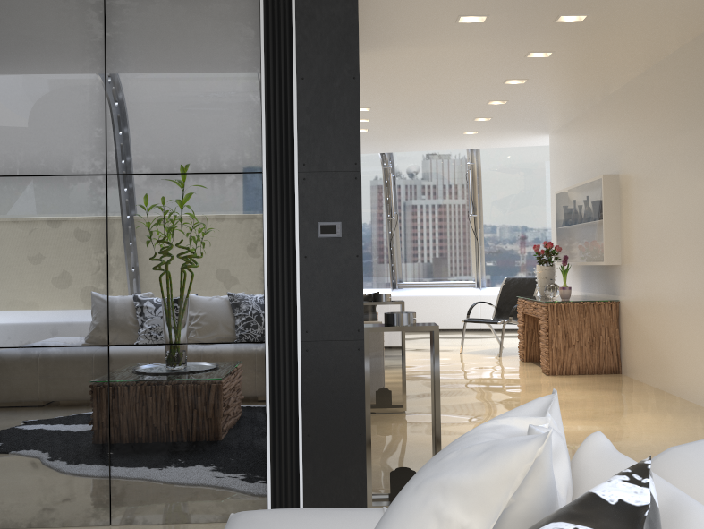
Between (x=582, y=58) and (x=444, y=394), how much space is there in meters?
3.16

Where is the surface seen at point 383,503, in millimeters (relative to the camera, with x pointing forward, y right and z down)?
(3696, 146, 1106)

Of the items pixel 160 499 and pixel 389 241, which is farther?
pixel 389 241

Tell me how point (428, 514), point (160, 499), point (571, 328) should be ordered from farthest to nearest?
point (571, 328) > point (160, 499) > point (428, 514)

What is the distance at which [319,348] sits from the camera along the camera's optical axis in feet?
12.0

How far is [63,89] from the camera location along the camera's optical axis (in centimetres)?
365

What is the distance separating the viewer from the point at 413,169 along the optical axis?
1342cm

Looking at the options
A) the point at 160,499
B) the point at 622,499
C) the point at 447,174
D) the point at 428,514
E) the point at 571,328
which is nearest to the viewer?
the point at 622,499

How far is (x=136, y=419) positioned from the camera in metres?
3.65

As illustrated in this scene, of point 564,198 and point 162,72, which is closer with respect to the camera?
point 162,72

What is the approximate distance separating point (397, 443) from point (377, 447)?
97 millimetres

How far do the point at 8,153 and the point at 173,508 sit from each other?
1776 millimetres

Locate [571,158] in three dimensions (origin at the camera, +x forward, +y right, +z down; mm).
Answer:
(9715, 2716, -1308)

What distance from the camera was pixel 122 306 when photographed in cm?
365

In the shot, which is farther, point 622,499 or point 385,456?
point 385,456

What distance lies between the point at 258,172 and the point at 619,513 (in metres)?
2.98

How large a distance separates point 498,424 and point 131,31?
9.79 feet

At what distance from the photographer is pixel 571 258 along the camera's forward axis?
9.21 metres

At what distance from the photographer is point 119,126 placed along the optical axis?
365cm

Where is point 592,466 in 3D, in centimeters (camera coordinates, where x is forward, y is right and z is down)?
(128, 39, 33)

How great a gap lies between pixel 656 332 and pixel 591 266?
1.99m

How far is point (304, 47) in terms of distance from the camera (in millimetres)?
3651

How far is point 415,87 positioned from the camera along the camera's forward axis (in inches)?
306
